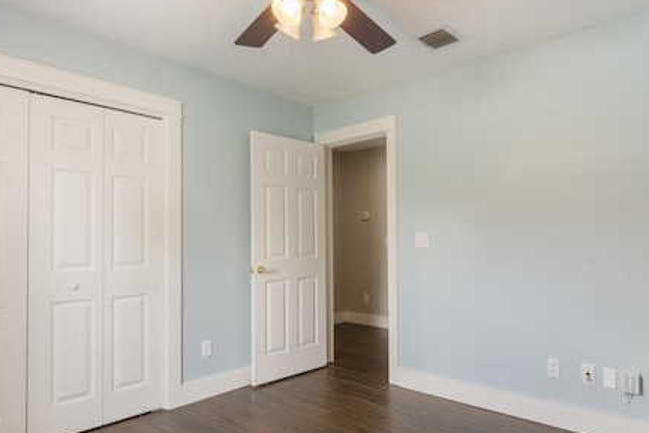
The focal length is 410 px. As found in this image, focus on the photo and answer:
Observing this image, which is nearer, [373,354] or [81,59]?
[81,59]

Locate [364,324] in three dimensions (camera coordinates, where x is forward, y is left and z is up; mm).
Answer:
(5690, -604, -1565)

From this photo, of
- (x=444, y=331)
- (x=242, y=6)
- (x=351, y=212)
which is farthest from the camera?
(x=351, y=212)

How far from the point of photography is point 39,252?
2.57 meters

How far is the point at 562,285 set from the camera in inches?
93.7

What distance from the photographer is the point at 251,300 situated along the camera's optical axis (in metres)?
3.43

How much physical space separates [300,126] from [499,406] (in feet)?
9.67

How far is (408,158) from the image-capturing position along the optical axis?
3312 mm

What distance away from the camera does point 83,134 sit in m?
2.78

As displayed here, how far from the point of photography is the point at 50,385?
2.52m

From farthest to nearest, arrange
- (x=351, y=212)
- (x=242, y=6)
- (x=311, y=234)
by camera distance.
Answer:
1. (x=351, y=212)
2. (x=311, y=234)
3. (x=242, y=6)

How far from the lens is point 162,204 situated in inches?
120

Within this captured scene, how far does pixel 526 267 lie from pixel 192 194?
96.8 inches

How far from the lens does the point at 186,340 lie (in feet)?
10.0

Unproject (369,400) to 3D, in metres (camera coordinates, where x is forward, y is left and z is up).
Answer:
(2.88, -0.34, -1.38)

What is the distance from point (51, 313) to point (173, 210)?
0.97m

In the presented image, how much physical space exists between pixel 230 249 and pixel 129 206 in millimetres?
788

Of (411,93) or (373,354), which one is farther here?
(373,354)

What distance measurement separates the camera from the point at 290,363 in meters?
3.49

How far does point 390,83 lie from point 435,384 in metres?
2.46

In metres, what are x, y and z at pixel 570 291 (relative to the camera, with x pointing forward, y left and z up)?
(2.35, -1.54, -0.47)

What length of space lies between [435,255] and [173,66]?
238 cm

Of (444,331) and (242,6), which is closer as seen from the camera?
(242,6)
